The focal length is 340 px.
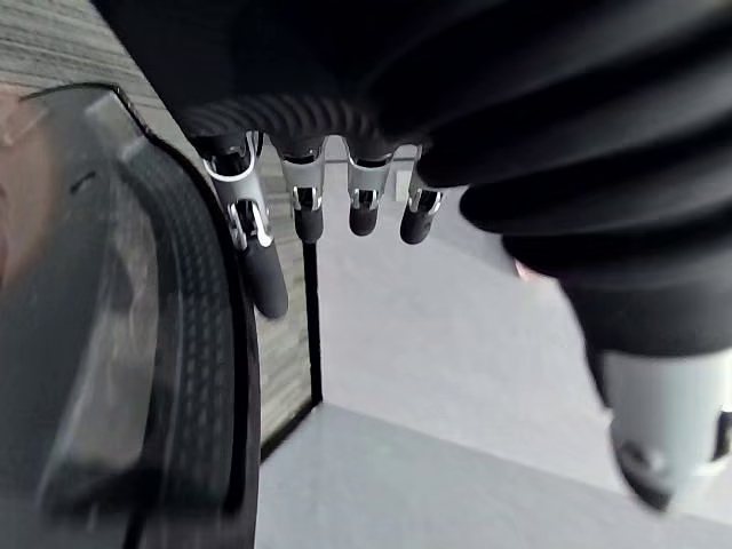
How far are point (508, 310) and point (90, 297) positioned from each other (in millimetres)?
787

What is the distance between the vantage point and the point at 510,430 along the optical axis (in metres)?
0.85

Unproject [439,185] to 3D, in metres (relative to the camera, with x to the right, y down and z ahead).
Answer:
(0.016, -0.024, 0.083)

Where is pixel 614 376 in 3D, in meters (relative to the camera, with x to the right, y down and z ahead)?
(0.080, 0.031, 0.116)

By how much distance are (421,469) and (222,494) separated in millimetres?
897

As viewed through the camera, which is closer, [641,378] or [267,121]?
[267,121]

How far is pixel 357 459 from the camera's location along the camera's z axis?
0.87m

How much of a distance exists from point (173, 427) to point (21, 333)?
0.03 meters

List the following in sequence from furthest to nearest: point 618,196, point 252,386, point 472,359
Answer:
1. point 472,359
2. point 252,386
3. point 618,196

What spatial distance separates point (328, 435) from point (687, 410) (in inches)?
37.06

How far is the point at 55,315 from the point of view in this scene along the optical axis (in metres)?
0.07

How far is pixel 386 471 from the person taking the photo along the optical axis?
0.84 meters

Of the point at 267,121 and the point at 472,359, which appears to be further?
the point at 472,359

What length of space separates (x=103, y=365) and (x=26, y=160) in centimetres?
6.7

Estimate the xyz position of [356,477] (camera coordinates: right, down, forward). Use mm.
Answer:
(-45, 461, 833)

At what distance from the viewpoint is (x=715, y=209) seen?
6.5cm

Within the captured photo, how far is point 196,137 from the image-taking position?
0.274 ft

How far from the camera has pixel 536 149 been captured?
6.4 cm

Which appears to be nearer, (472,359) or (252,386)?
(252,386)

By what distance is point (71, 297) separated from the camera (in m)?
0.07

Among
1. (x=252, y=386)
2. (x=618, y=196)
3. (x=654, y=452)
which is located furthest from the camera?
(x=654, y=452)

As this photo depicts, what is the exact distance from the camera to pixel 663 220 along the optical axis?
2.71 inches

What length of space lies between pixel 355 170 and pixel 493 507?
33.99 inches
